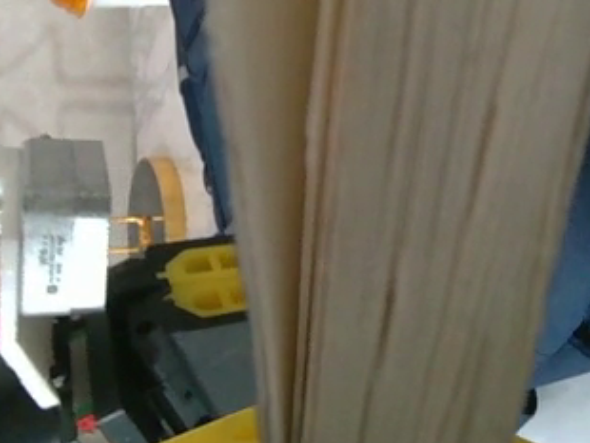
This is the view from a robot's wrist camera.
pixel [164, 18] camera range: 30.5 inches
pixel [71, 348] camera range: 9.9 inches
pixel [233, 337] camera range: 9.8 inches
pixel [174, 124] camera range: 29.5 inches
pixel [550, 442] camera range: 11.6 inches
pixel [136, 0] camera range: 27.5 inches
